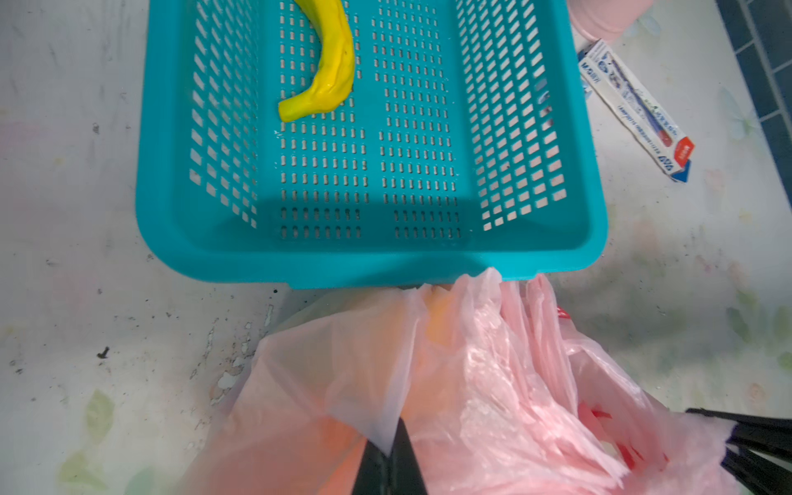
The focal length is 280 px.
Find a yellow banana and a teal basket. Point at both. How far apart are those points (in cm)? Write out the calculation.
Yellow banana: at (328, 91), depth ≈ 23.6 cm
Teal basket: at (433, 182), depth ≈ 27.3 cm
Offset across the image ≈ 11.4 cm
Depth offset = 27.3 − 23.6 = 3.7 cm
Distance = √(offset across the image² + depth offset²) = √(11.4² + 3.7²) = 12.0 cm
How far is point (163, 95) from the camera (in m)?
0.130
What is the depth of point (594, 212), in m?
0.183
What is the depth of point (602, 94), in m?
0.354
